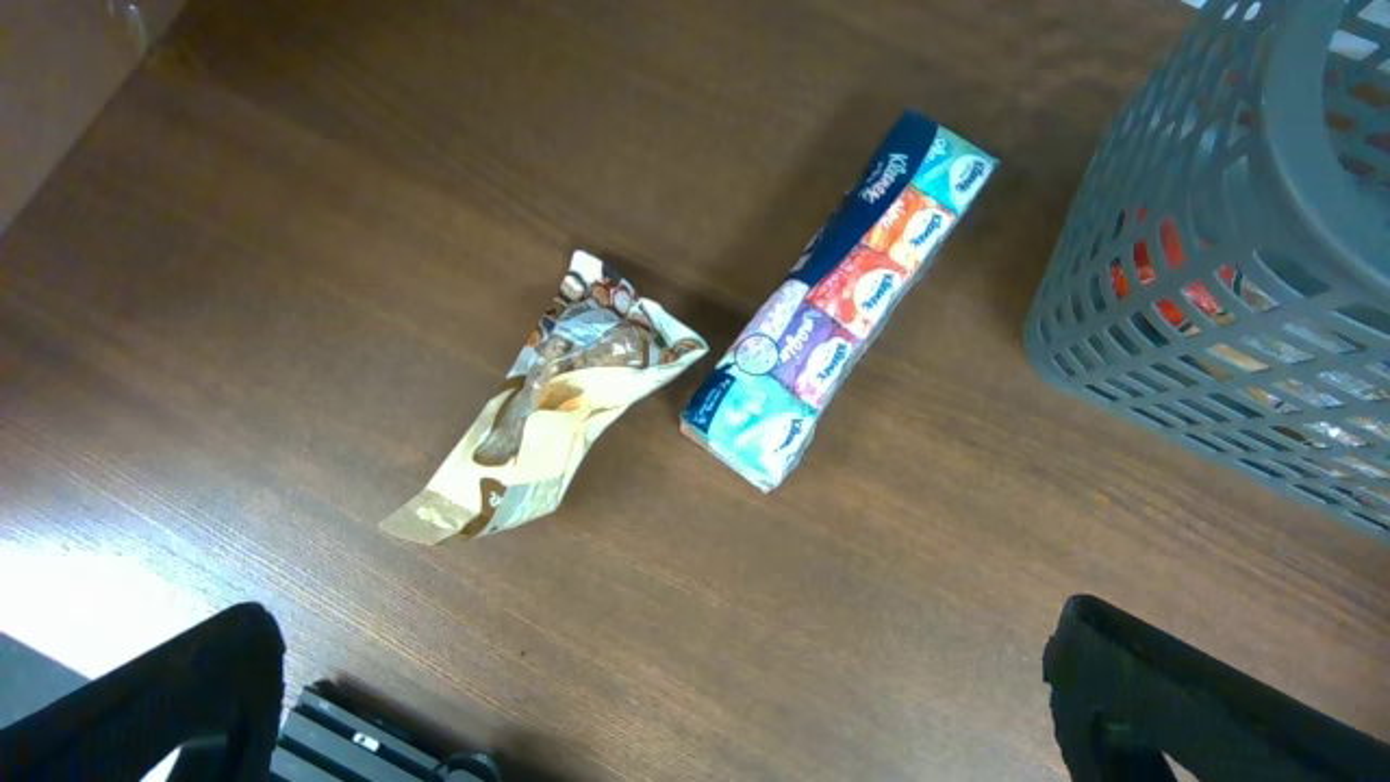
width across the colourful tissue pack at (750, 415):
6.6 cm
